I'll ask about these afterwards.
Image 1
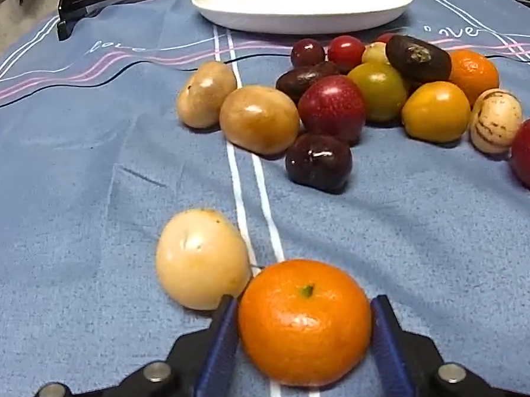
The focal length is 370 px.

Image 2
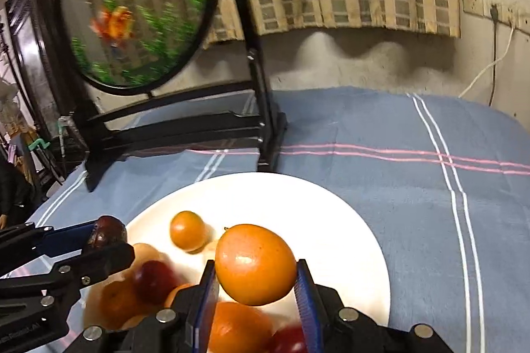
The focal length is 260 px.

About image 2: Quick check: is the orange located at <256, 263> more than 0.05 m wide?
no

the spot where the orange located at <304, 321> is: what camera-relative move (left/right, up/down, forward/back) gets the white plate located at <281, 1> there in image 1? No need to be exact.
0.03 m to the right; 0.30 m down; 0.31 m back

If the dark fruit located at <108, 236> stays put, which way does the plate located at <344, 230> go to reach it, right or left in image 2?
left

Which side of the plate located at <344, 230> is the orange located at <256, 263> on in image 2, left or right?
left

